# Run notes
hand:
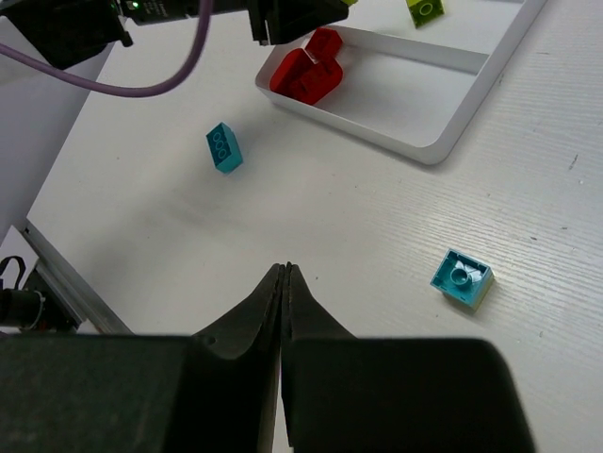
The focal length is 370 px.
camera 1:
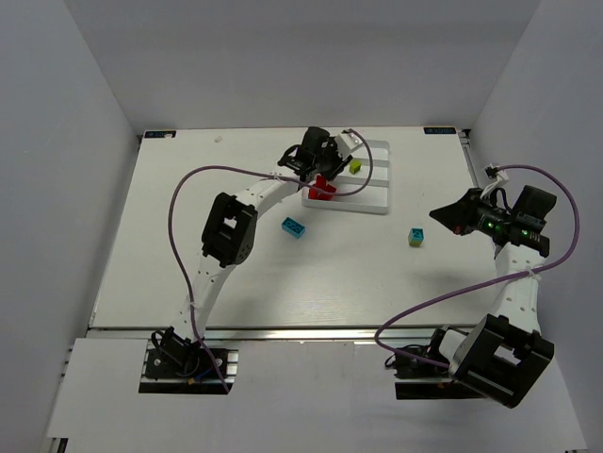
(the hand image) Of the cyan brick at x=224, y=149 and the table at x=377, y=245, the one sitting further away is the cyan brick.
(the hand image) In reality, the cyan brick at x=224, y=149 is 40mm wide.
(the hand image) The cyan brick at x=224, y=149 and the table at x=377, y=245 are 250mm apart.
